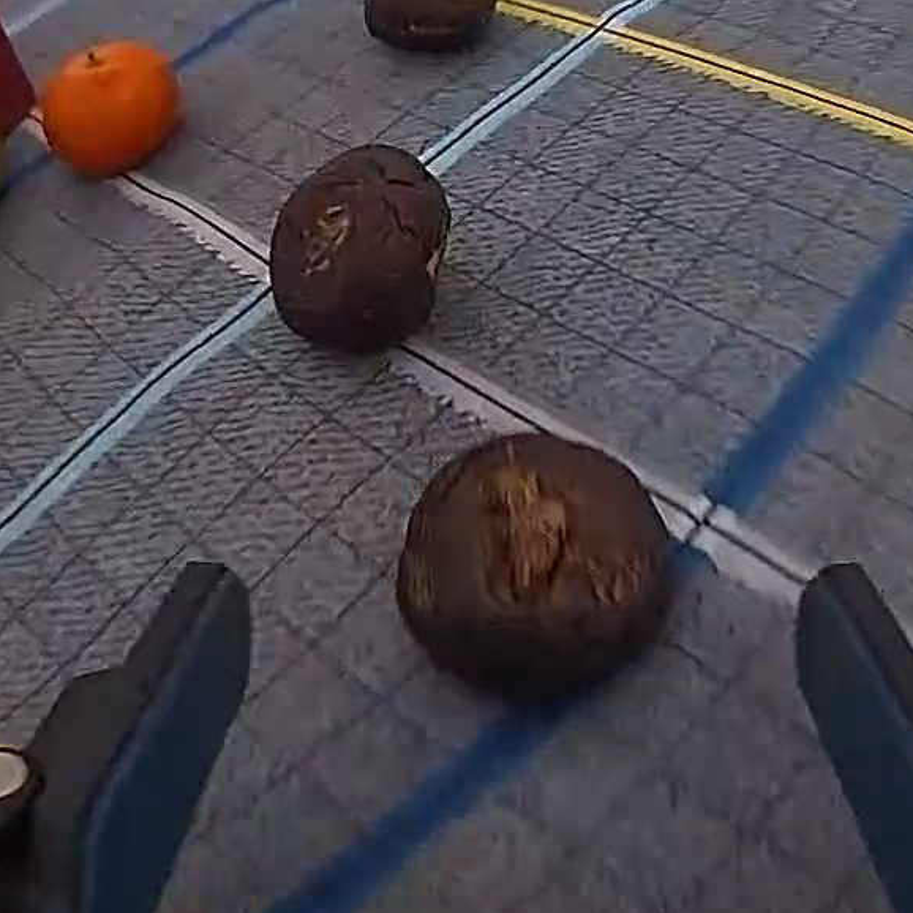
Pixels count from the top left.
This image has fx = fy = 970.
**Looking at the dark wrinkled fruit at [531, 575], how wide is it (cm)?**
3.8 cm

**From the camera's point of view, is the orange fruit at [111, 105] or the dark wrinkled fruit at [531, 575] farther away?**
The orange fruit

